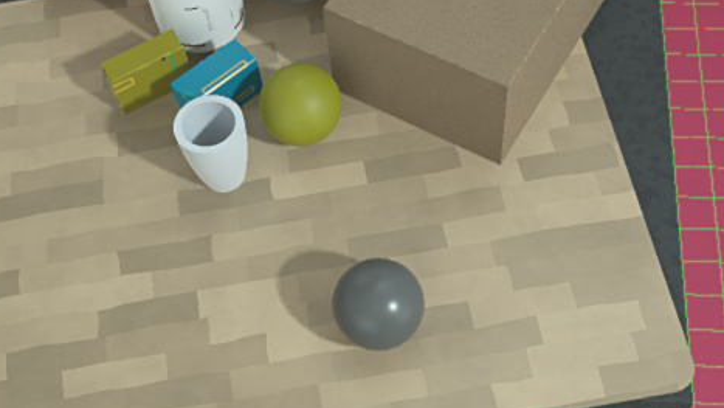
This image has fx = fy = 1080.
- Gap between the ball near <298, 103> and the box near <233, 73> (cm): 1.8 centimetres
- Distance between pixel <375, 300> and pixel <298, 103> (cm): 15.4 centimetres
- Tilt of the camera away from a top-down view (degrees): 30 degrees
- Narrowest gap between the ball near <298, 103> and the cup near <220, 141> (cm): 1.7 centimetres
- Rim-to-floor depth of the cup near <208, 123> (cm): 5.8 centimetres
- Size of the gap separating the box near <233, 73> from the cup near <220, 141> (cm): 1.7 centimetres
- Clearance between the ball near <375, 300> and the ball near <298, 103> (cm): 10.3 centimetres
